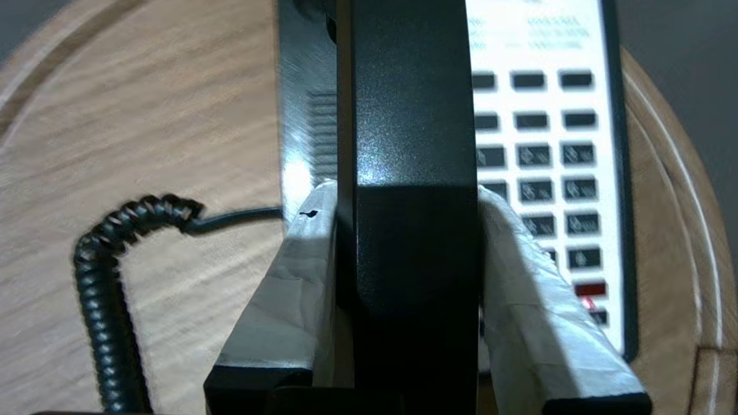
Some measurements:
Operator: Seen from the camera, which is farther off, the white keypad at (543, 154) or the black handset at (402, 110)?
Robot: Probably the white keypad.
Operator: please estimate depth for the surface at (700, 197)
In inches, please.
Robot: The camera is 8.7 inches from the surface at (700, 197).
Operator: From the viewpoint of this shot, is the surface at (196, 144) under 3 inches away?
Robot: Nope
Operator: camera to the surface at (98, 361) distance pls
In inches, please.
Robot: I'd say 6.9 inches.
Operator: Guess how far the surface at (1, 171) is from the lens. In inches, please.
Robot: 7.3 inches, roughly.
